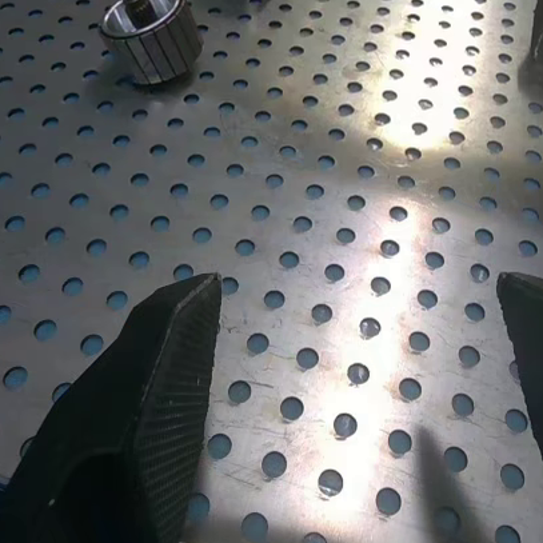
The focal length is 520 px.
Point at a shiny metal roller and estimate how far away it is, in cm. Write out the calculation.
Location: (148, 28)
Edges: (120, 59), (189, 8)
Span in pixels = √((189 - 120)² + (59 - 8)²) = 86 px
Actual span ≈ 3.2 cm
Depth = focal length · actual span / span in pixels = 520 · 3.2 / 86 = 19.3 cm
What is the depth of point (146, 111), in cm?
20.1
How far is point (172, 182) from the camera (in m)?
0.181
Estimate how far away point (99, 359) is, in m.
0.072
